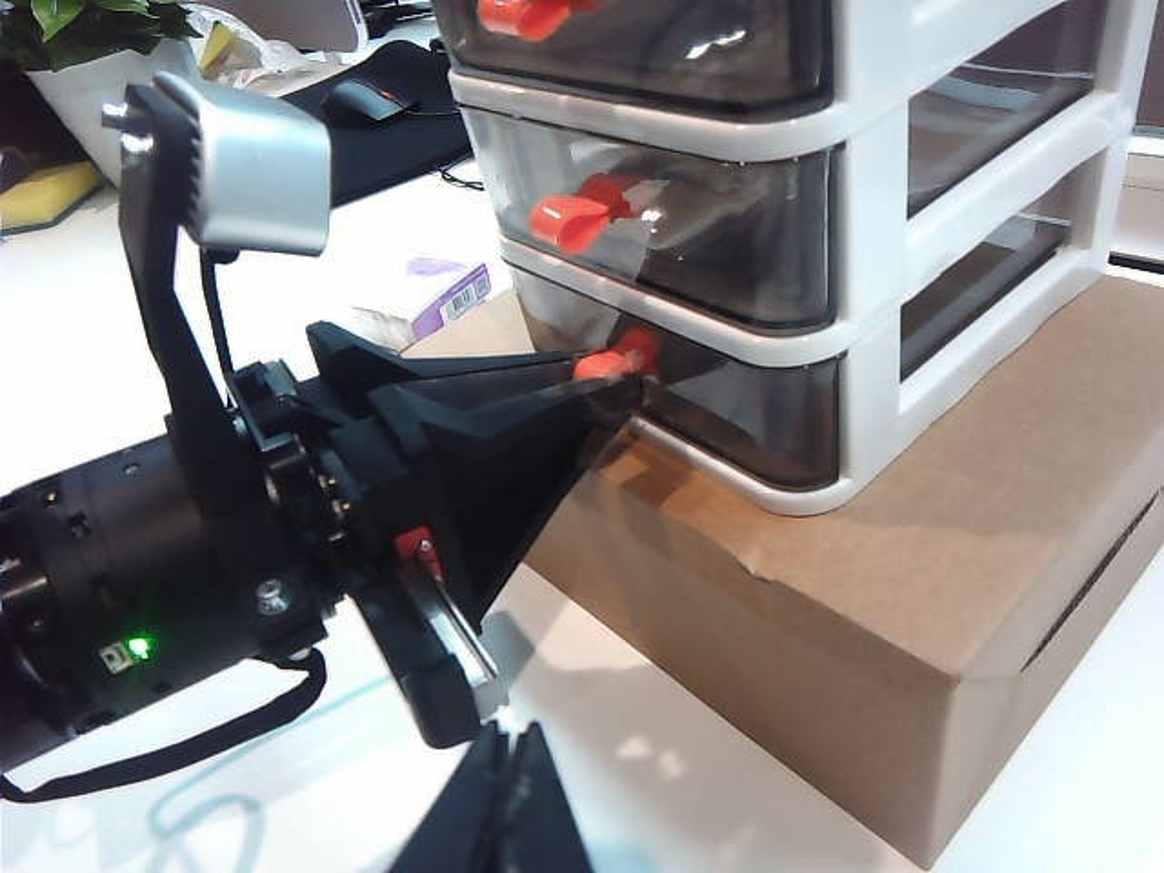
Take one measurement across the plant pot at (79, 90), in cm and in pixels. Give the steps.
Actual size: about 14.9 cm
Opposite edges: (71, 130), (182, 42)
Size in the image = sqrt((182 - 71)^2 + (130 - 42)^2) = 142 px
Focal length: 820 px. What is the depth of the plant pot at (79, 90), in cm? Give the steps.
Depth = focal length * actual size / size in the image = 820 * 14.9 / 142 = 86.0 cm
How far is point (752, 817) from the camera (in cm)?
25.5
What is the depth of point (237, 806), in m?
0.292
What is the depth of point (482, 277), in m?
0.539
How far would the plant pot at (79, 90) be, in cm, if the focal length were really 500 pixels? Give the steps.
Depth = focal length * actual size / size in the image = 500 * 14.9 / 142 = 52.5 cm
